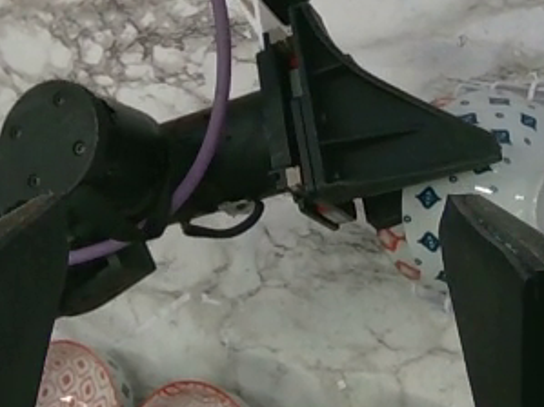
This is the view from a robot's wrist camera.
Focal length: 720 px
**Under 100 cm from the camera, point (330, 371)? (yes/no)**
yes

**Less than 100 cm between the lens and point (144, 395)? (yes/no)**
yes

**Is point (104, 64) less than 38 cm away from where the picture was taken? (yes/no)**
no

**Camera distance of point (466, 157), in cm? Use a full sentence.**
Point (466, 157) lies at roughly 32.1 cm from the camera.

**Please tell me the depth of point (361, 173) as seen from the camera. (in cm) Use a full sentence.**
Point (361, 173) has a depth from the camera of 33.1 cm.

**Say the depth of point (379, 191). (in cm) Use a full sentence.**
The z-distance from the camera to point (379, 191) is 32.8 cm.

